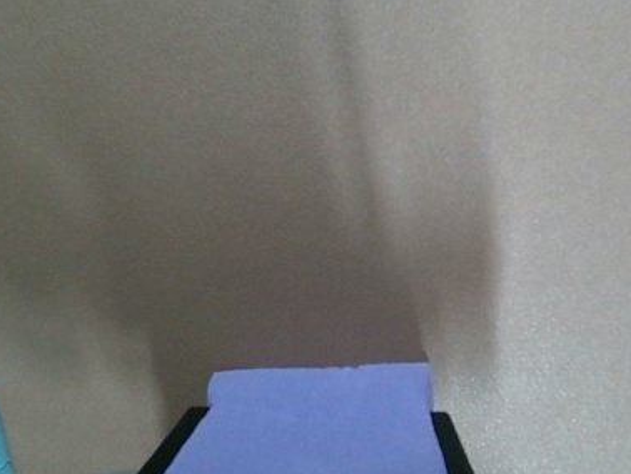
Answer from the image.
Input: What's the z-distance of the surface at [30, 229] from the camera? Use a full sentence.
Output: In this image, the depth of the surface at [30, 229] is roughly 6.7 in.
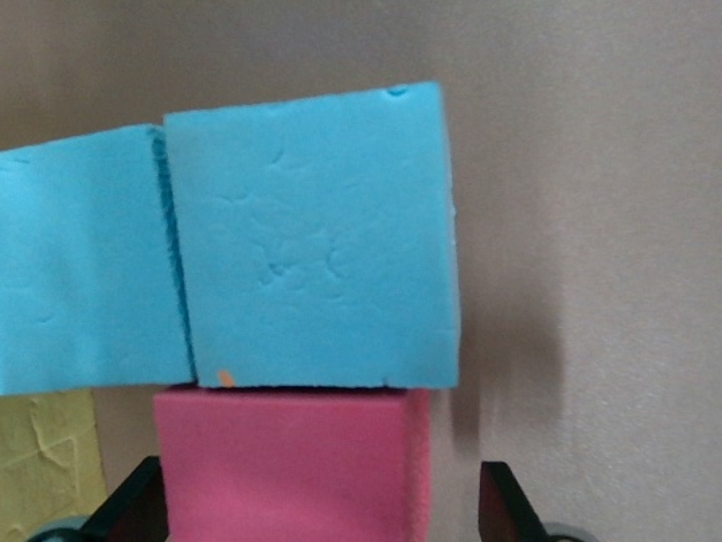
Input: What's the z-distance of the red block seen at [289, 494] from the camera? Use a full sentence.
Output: In this image, the depth of the red block seen at [289, 494] is roughly 4.4 in.
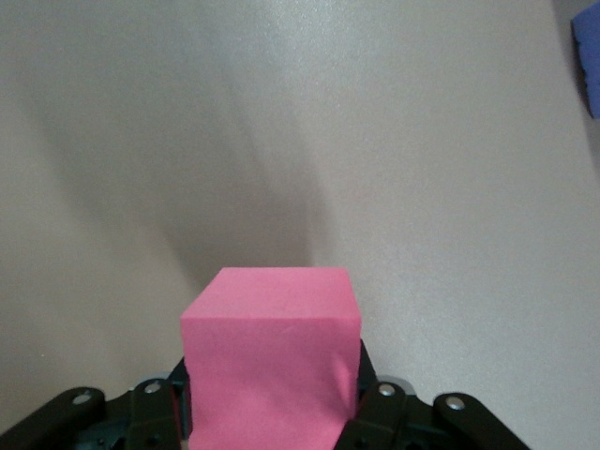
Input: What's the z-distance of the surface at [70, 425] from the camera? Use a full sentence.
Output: In this image, the depth of the surface at [70, 425] is roughly 3.8 in.
